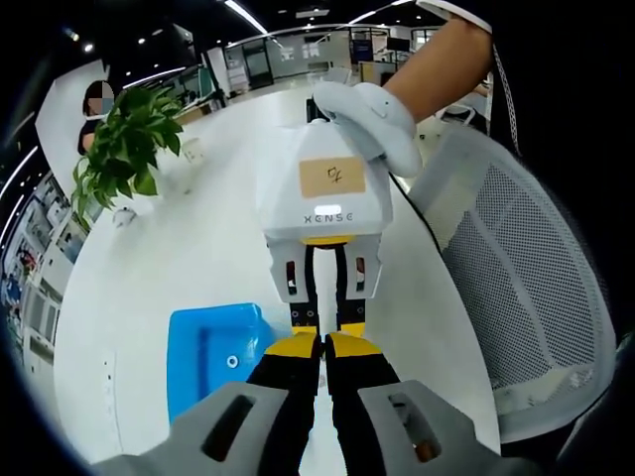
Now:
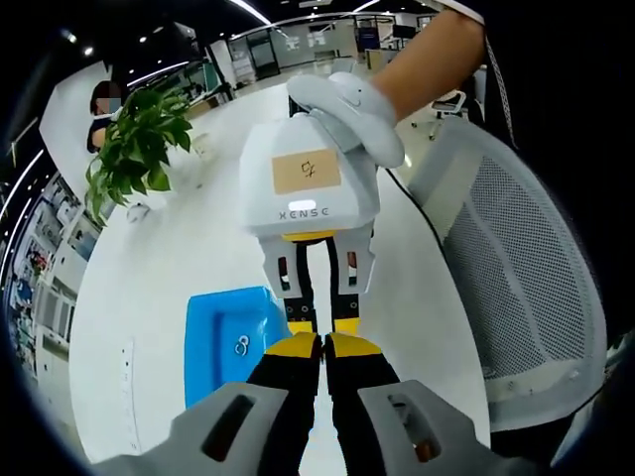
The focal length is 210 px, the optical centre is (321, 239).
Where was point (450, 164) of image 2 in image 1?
[453, 172]
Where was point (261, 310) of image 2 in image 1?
[250, 328]
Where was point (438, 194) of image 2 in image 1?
[440, 202]
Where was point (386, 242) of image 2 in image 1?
[389, 250]
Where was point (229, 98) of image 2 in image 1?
[222, 105]
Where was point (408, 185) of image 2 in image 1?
[410, 193]
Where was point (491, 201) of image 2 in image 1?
[497, 210]
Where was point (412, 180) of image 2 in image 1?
[414, 188]
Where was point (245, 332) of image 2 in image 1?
[233, 352]
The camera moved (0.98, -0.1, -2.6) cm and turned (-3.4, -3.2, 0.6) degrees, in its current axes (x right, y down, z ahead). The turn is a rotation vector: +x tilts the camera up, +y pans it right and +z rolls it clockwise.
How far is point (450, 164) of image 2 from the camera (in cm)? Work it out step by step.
In image 1: (453, 172)
Lens distortion: too large to triangulate
Estimated depth ≈ 27.4 cm
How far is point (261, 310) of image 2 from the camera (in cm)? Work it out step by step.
In image 1: (250, 328)
Lens distortion: too large to triangulate
Estimated depth ≈ 26.1 cm
